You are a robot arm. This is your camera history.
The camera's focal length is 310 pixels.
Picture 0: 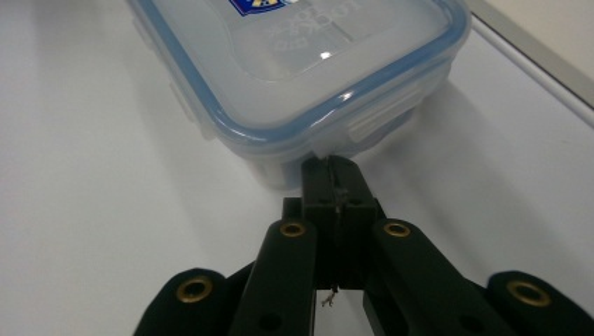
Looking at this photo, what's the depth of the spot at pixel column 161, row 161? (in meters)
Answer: 0.138
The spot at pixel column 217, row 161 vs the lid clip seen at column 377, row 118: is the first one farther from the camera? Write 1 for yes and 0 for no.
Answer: 1
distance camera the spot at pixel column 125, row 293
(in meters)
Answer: 0.113
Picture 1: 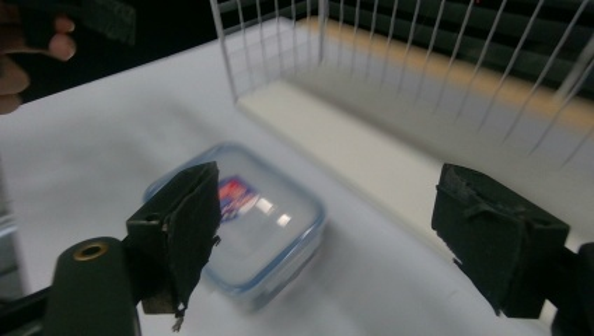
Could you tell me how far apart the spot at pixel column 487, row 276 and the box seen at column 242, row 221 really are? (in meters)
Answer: 0.156
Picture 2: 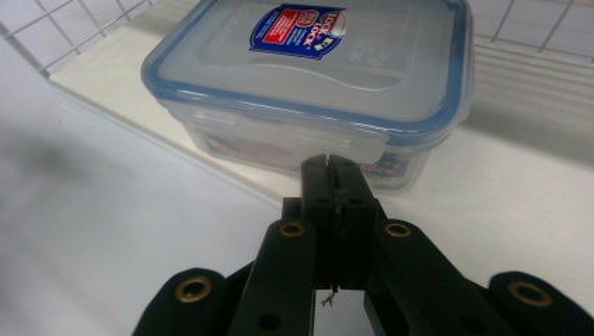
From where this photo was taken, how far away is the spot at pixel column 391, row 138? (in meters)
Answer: 0.095
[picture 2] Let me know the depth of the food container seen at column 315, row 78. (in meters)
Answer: 0.113
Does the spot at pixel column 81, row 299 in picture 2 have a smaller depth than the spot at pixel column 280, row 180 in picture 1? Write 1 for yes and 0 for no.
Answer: 1
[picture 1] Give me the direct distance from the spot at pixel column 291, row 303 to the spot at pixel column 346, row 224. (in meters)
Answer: 0.080
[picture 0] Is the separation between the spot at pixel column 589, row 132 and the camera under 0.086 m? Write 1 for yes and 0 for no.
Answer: 0
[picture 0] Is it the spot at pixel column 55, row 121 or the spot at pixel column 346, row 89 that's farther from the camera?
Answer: spot at pixel column 55, row 121
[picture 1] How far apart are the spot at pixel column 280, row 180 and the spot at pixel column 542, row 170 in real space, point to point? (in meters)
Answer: 0.236
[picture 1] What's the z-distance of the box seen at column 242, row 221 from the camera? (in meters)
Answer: 0.205
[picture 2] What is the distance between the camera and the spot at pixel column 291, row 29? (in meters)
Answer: 0.129
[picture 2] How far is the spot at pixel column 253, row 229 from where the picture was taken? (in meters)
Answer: 0.149
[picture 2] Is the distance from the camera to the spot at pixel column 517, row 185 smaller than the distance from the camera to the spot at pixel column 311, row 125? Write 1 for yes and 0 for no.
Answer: 0
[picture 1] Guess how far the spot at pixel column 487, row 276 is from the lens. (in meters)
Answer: 0.073
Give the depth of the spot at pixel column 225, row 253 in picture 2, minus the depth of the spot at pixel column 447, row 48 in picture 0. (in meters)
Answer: 0.051
